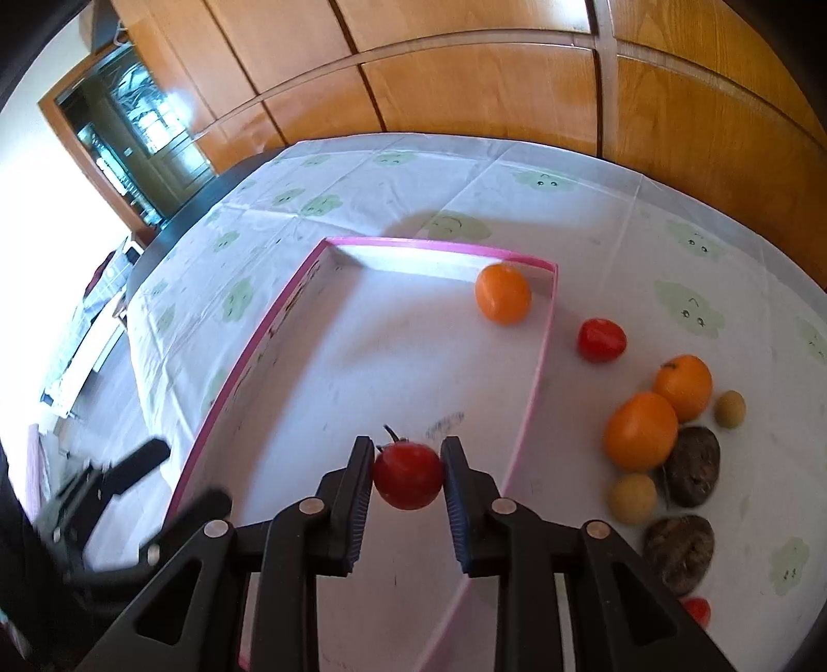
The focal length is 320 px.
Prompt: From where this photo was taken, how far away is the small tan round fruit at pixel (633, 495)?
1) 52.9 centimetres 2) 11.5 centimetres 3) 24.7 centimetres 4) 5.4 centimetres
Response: 2) 11.5 centimetres

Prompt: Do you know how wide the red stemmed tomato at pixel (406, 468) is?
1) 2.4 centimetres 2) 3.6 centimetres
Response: 1) 2.4 centimetres

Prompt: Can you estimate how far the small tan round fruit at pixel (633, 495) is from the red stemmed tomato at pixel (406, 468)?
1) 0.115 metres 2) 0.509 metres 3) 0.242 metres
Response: 1) 0.115 metres

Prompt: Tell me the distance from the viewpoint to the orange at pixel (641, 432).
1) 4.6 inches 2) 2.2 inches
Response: 1) 4.6 inches

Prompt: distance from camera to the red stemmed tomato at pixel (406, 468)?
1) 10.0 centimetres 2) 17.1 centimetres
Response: 1) 10.0 centimetres

